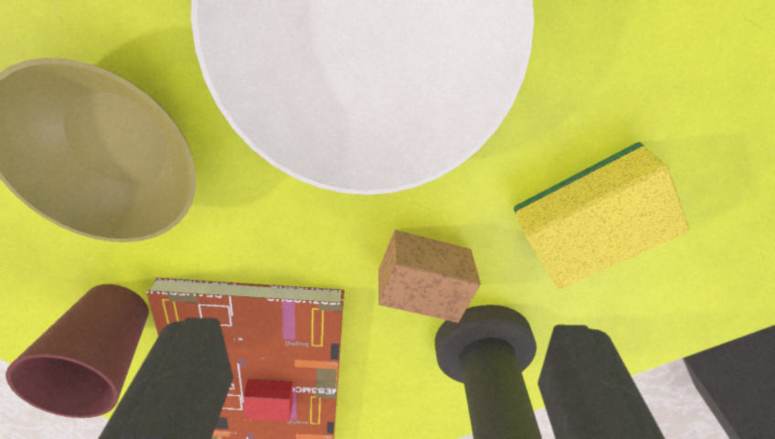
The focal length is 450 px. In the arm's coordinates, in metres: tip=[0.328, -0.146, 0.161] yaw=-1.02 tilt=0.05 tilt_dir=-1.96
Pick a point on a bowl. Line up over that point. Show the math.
Bowl: pixel (364, 82)
Spot straight below the gripper: (380, 80)
Offset right in the picture ≈ -0.010 m
Offset up in the picture ≈ -0.001 m
Picture right, in the arm's axes = (cos(yaw), sin(yaw)) = (cos(-1.02), sin(-1.02)) = (0.523, -0.852)
Picture up, in the arm's axes = (-sin(yaw), cos(yaw)) = (0.852, 0.523)
Move = offset right × picture right + offset up × picture up = -0.010 × (0.523, -0.852) + (-0.001) × (0.852, 0.523) = (-0.006, 0.008) m
Target = tip + move = (0.328, -0.146) + (-0.006, 0.008) = (0.322, -0.138) m
Distance to move = √((-0.006)² + 0.008²) = 0.010 m
Lined up before the move (within 0.02 m)? 0.010 < 0.02, so yes
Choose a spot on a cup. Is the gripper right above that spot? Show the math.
Cup: pixel (87, 342)
Spot straight below the gripper: (380, 80)
Offset right in the picture ≈ -0.206 m
Offset up in the picture ≈ -0.167 m
Picture right, in the arm's axes = (cos(yaw), sin(yaw)) = (cos(-1.02), sin(-1.02)) = (0.523, -0.852)
Picture up, in the arm's axes = (-sin(yaw), cos(yaw)) = (0.852, 0.523)
Move = offset right × picture right + offset up × picture up = -0.206 × (0.523, -0.852) + (-0.167) × (0.852, 0.523) = (-0.250, 0.088) m
Target = tip + move = (0.328, -0.146) + (-0.250, 0.088) = (0.078, -0.058) m
Distance to move = √((-0.250)² + 0.088²) = 0.265 m
Lined up (within 0.02 m)? 0.265 ≥ 0.02, so no
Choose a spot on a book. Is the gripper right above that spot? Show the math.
Book: pixel (267, 347)
Spot straight below the gripper: (380, 80)
Offset right in the picture ≈ -0.099 m
Offset up in the picture ≈ -0.232 m
Picture right, in the arm's axes = (cos(yaw), sin(yaw)) = (cos(-1.02), sin(-1.02)) = (0.523, -0.852)
Picture up, in the arm's axes = (-sin(yaw), cos(yaw)) = (0.852, 0.523)
Move = offset right × picture right + offset up × picture up = -0.099 × (0.523, -0.852) + (-0.232) × (0.852, 0.523) = (-0.249, -0.037) m
Target = tip + move = (0.328, -0.146) + (-0.249, -0.037) = (0.079, -0.183) m
Distance to move = √((-0.249)² + (-0.037)²) = 0.252 m
Lined up (within 0.02 m)? 0.252 ≥ 0.02, so no
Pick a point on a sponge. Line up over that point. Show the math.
Sponge: pixel (603, 215)
Spot straight below the gripper: (380, 80)
Offset right in the picture ≈ 0.147 m
Offset up in the picture ≈ -0.078 m
Picture right, in the arm's axes = (cos(yaw), sin(yaw)) = (cos(-1.02), sin(-1.02)) = (0.523, -0.852)
Picture up, in the arm's axes = (-sin(yaw), cos(yaw)) = (0.852, 0.523)
Move = offset right × picture right + offset up × picture up = 0.147 × (0.523, -0.852) + (-0.078) × (0.852, 0.523) = (0.010, -0.166) m
Target = tip + move = (0.328, -0.146) + (0.010, -0.166) = (0.338, -0.312) m
Distance to move = √(0.010² + (-0.166)²) = 0.166 m
Lined up before the move (within 0.02 m)? 0.166 ≥ 0.02, so no
